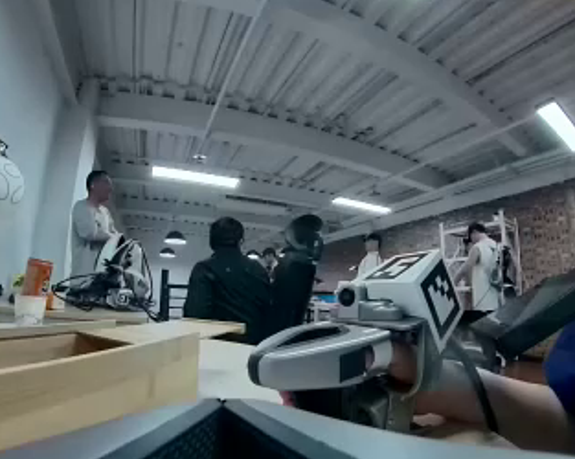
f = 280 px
Range to the surface at (x=68, y=153) (meters)? Roughly is fine. Tell me briefly.
The camera is separated from the surface at (x=68, y=153) by 2.1m.

Along the viewing direction, how far away is the surface at (x=109, y=147) (meters)? Roughly is fine. Tell me briefly.
The surface at (x=109, y=147) lies at roughly 3.6m from the camera.

Tell me the distance from the viewpoint to the surface at (x=313, y=191). I need it in meters. Roughly is fine. Tell me briefly.
From the lens, the surface at (x=313, y=191) is about 5.2m away.

Depth comparison between the surface at (x=107, y=410) and the surface at (x=280, y=37): which is farther? Answer in a sentence.
In terms of distance to the camera, between the surface at (x=107, y=410) and the surface at (x=280, y=37) the larger belongs to the surface at (x=280, y=37).

From the camera, how far is the surface at (x=377, y=131) (meters)? Roughly is fine. Answer in a sentence.
The range from the camera to the surface at (x=377, y=131) is 3.9m.

How far from the camera would you say the surface at (x=100, y=123) is (meters)? Roughly is fine. Tell me briefly.
Measured from the camera, the surface at (x=100, y=123) is 2.7m away.

